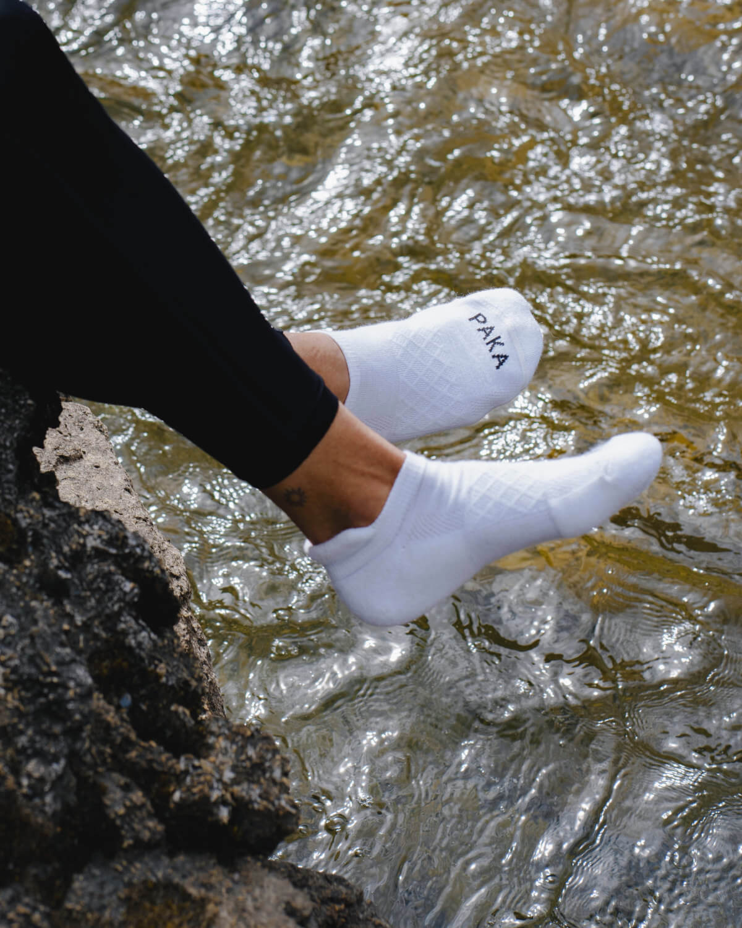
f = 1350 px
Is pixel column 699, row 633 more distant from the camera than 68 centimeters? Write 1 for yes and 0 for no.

1

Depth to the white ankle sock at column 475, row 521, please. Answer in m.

0.874 meters

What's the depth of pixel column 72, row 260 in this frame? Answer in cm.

77.2 centimeters

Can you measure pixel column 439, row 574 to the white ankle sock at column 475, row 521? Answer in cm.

4.5 centimeters

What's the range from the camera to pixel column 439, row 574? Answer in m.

0.890 meters

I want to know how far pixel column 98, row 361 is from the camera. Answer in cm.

80.6 centimeters

